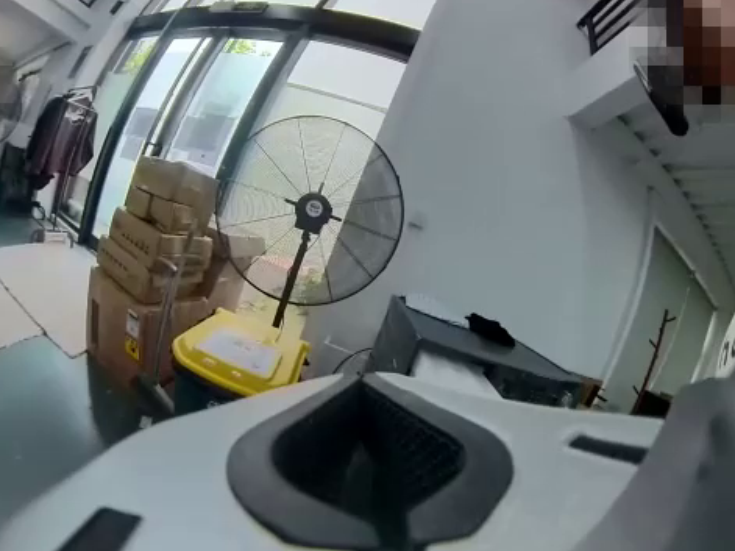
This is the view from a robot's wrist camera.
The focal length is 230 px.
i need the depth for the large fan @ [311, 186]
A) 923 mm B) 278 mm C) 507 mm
A
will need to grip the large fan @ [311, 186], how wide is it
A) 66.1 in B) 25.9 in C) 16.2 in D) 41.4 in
B
